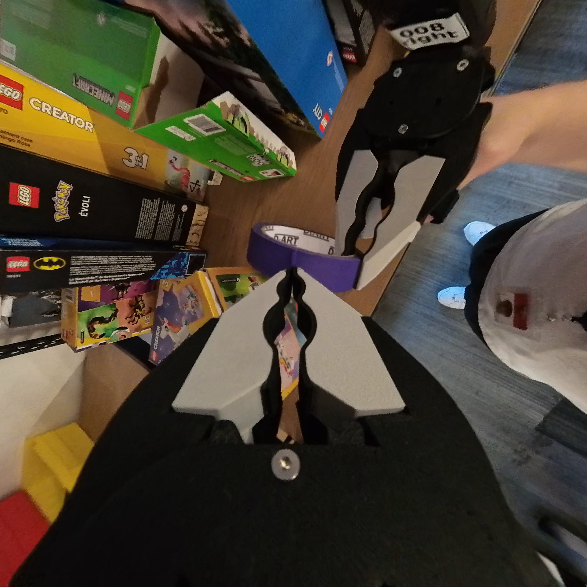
<question>Depth to the wooden table seen at (x=254, y=206), please. (in cm) Just the number.</question>
<answer>40.4</answer>
<question>what depth is the spot at pixel (x=299, y=292) at
(in cm) Just the number.</question>
<answer>12.2</answer>
<question>Is the spot at pixel (x=119, y=323) set back farther from the camera than the spot at pixel (x=355, y=159)? (yes/no)</question>
<answer>yes</answer>
<question>How far away from the viewer does the spot at pixel (x=64, y=499) sit? (in cm) Just the number.</question>
<answer>68.5</answer>
<question>Range to the spot at pixel (x=363, y=9)? (in cm) Just the number.</question>
<answer>25.5</answer>
<question>Which is the more distant of the spot at pixel (x=298, y=47) and the spot at pixel (x=548, y=481)?</question>
<answer>spot at pixel (x=548, y=481)</answer>
